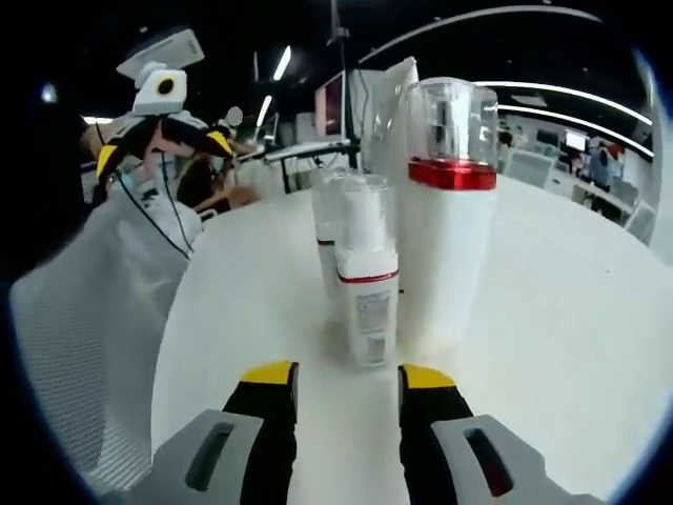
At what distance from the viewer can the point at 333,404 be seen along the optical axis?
0.12 metres

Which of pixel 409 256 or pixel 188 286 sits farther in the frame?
pixel 188 286

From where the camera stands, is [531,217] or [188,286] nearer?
[188,286]

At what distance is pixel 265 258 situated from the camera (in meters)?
0.29

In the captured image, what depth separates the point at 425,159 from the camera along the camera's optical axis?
9.2cm

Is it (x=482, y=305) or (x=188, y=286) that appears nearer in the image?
(x=482, y=305)

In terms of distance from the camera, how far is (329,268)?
14.0 cm

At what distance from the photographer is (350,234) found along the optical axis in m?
0.09

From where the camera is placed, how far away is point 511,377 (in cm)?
11.4

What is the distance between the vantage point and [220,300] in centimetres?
22.0

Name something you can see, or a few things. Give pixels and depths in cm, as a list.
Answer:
- tube [391,95]: 10.2 cm
- red-collared bottle [448,225]: 8.8 cm

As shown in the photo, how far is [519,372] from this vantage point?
0.12m

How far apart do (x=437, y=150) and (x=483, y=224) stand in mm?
39

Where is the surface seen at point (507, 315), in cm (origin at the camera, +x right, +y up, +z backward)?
(14.8, -5.1, -16.6)

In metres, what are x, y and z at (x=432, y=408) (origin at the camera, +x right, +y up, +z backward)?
(0.031, -0.055, -0.065)

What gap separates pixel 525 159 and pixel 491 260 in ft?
5.17

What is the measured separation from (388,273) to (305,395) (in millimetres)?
104

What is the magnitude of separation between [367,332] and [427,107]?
0.388ft
